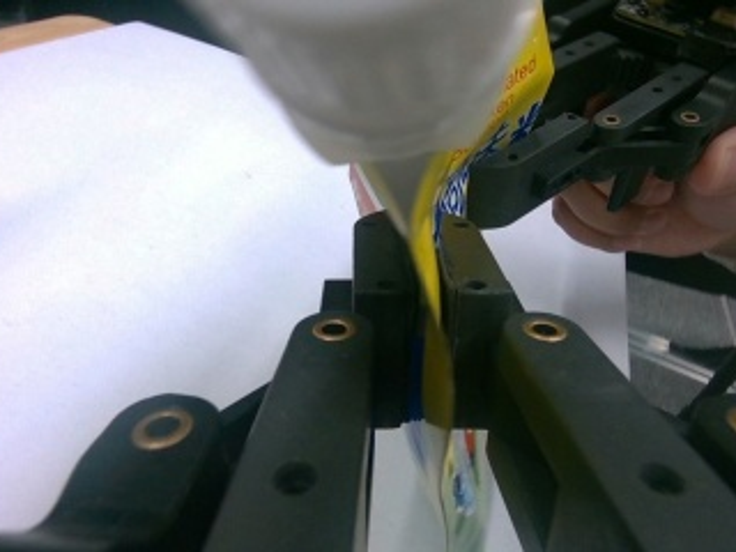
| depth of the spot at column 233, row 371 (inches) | 8.5 |
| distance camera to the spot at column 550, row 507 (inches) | 2.5 |
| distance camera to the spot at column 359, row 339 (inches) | 3.0 |
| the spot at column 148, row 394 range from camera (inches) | 7.9 |
